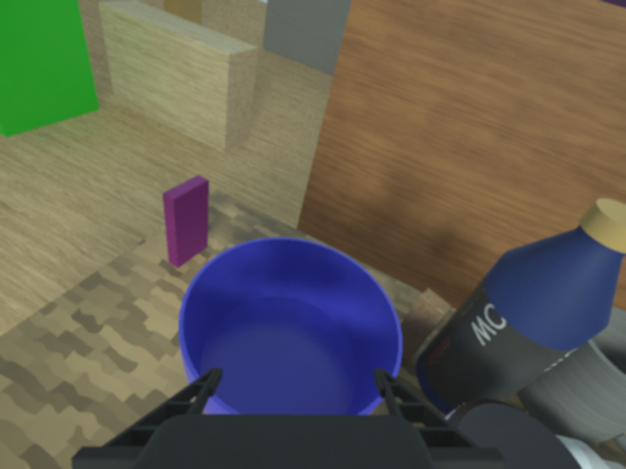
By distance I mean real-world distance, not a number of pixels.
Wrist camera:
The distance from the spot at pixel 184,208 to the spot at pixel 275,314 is 12.2 cm.
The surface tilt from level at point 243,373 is 0 degrees.
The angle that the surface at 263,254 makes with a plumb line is 3 degrees.
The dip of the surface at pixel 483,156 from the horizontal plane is 90 degrees.
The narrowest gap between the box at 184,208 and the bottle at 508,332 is 23.2 cm.
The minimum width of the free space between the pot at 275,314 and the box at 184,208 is 5.9 cm.
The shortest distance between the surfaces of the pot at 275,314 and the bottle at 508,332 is 4.4 cm.
